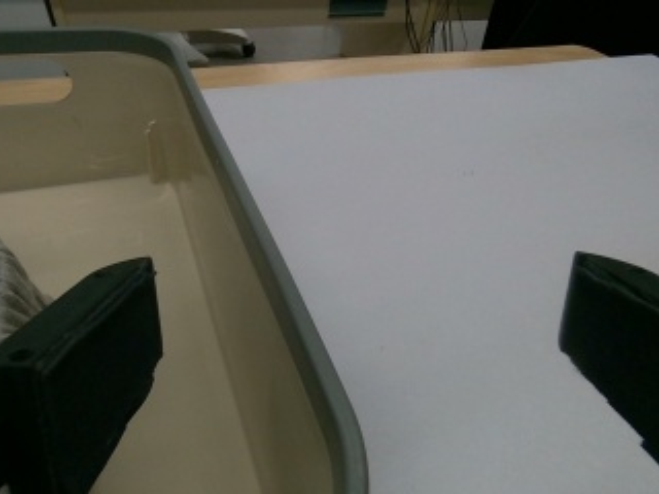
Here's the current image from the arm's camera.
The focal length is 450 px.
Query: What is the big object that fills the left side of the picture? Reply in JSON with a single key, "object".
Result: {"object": "plastic bin"}
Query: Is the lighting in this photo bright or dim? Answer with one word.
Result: Dim
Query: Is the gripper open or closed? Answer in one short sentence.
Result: The gripper is open.
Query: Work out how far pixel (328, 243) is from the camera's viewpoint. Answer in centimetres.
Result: 25.9 centimeters
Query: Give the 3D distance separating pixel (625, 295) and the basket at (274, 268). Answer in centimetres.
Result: 7.6 centimeters
